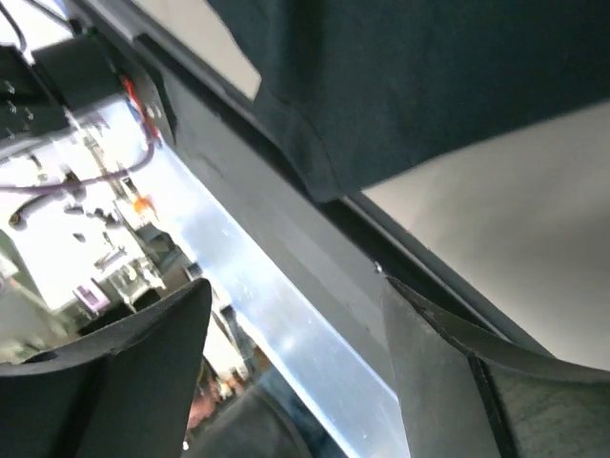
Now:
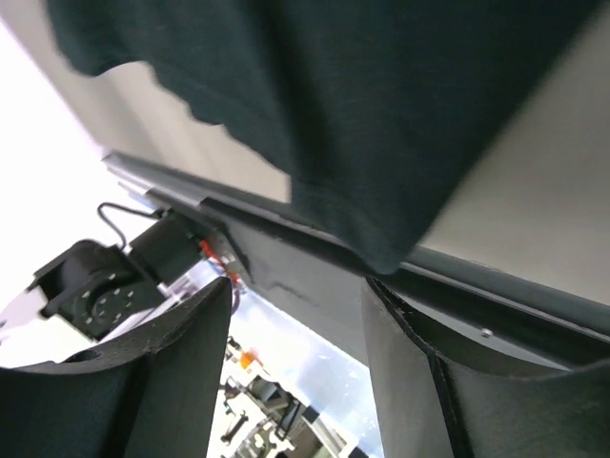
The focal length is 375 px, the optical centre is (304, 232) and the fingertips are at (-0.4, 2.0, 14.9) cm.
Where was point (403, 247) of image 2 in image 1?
[346, 189]
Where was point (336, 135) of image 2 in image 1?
[327, 66]
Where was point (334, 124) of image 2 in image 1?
[329, 55]
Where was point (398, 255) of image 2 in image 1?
[339, 191]
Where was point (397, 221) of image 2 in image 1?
[349, 168]
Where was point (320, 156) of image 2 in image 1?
[301, 79]
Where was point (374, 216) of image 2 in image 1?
[328, 151]
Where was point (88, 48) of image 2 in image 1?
out of view
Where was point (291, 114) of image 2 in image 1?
[288, 27]
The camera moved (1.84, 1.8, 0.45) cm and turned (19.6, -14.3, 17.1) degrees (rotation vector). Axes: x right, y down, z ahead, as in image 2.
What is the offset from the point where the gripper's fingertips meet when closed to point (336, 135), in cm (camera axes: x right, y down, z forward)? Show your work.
Match in image 1: (327, 66)
Lens distortion: small
With the camera's turn undone = (327, 66) rotated by (-19.6, 14.3, -17.1) degrees = (388, 187)
Parallax in x = 388 - 336 = 52 px
Pixels from centre = 388 - 304 = 84 px
Depth = (focal length * move right - pixels from centre * move ahead) / parallax = (375 * 1.84 - 84 * 0.45) / 52 = (690 - 37.8) / 52 = 652.2 / 52 = 12.5 cm
Right of the camera = (x - centre x) * depth / focal length = (336 - 304) * 12.5 / 375 = 1.1 cm
Down from the camera = (y - centre y) * depth / focal length = (135 - 232) * 12.5 / 375 = -3.2 cm
From the fingertips = (right, down, depth) - fingertips = (1.1, -3.2, 12.5) - (-0.4, 2.0, 14.9) = (1.5, -5.2, -2.4) cm
Between the fingers? no
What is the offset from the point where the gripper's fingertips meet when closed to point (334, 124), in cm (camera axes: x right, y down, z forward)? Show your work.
Match in image 1: (329, 55)
Lens distortion: small
With the camera's turn undone = (329, 55) rotated by (-19.6, 14.3, -17.1) degrees = (386, 178)
Parallax in y = 178 - 124 = 54 px
Pixels from centre = 178 - 232 = -54 px
Depth = (focal length * move down - pixels from centre * move ahead) / parallax = (375 * 1.8 - (-54) * 0.45) / 54 = (675 - (-24.3)) / 54 = 699.3 / 54 = 12.9 cm
Right of the camera = (x - centre x) * depth / focal length = (334 - 304) * 12.9 / 375 = 1.0 cm
Down from the camera = (y - centre y) * depth / focal length = (124 - 232) * 12.9 / 375 = -3.7 cm
From the fingertips = (right, down, depth) - fingertips = (1.0, -3.7, 12.9) - (-0.4, 2.0, 14.9) = (1.4, -5.7, -2.0) cm
Between the fingers? no
